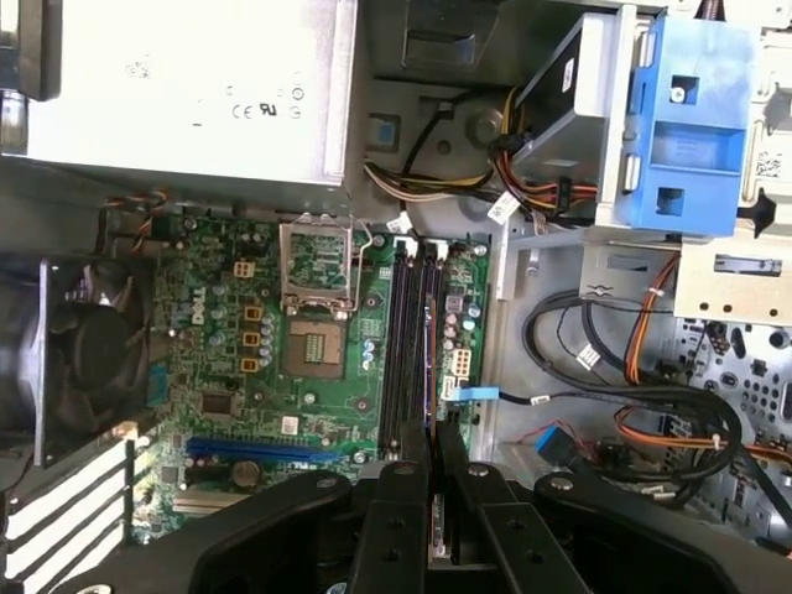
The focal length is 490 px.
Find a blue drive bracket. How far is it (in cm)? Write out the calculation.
Location: (686, 139)
Edges: (628, 119), (747, 133)
Size in pixels = √((747 - 628)² + (133 - 119)²) = 120 px
Actual size ≈ 4.6 cm
Distance = focal length · actual size / size in pixels = 490 · 4.6 / 120 = 18.8 cm
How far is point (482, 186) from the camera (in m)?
0.348
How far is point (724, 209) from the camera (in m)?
0.193
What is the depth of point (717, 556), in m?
0.081
